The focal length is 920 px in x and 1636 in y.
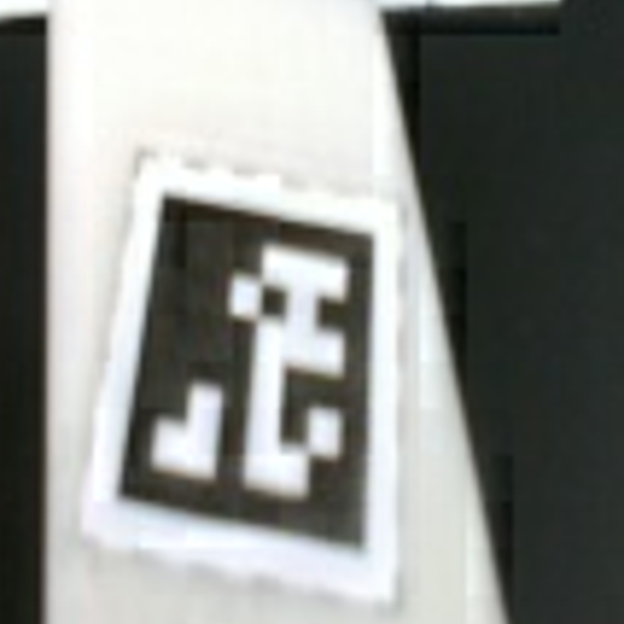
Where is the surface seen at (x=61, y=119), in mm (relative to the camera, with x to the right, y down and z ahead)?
(-25, -11, 90)

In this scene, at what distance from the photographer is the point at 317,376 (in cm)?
8.0

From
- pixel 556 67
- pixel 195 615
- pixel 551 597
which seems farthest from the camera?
pixel 556 67

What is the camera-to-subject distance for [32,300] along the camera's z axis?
0.125 meters

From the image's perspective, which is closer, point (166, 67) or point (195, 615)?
point (195, 615)

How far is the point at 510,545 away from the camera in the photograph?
115mm

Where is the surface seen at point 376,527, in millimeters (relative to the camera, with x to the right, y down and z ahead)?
(5, 10, 74)

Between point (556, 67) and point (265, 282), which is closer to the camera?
point (265, 282)

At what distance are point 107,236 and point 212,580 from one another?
23 mm

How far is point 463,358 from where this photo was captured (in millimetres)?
126

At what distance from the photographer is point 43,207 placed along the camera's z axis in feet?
0.432

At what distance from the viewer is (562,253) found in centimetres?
13.5

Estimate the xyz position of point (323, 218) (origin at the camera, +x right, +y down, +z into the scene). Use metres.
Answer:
(0.001, -0.005, 0.087)

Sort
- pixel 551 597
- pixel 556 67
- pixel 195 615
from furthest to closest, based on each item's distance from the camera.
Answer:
pixel 556 67
pixel 551 597
pixel 195 615

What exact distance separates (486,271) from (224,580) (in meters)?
0.071

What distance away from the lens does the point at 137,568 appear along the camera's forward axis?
71 mm

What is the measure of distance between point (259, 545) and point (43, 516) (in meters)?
0.049

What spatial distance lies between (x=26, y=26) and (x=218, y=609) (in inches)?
3.67

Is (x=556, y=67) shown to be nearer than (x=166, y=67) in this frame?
No

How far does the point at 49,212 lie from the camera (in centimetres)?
8.7

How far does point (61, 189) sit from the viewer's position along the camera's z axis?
8.7 cm
